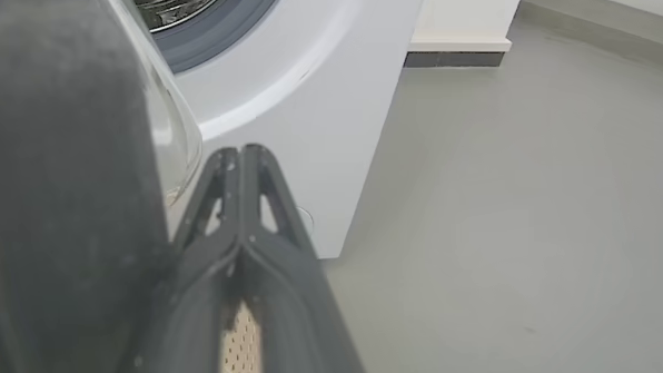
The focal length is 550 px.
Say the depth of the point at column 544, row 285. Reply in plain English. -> The image puts the point at column 544, row 285 at a depth of 89 cm.
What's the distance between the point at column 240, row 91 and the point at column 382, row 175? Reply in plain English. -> In the real scene, the point at column 240, row 91 and the point at column 382, row 175 are separated by 48 cm, point to point.
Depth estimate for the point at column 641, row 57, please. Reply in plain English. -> The point at column 641, row 57 has a depth from the camera of 166 cm.
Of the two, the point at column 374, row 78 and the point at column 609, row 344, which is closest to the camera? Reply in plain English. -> Depth-wise, of the point at column 374, row 78 and the point at column 609, row 344, the nearer is the point at column 374, row 78.
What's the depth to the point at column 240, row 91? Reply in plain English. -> From the lens, the point at column 240, row 91 is about 57 cm away.
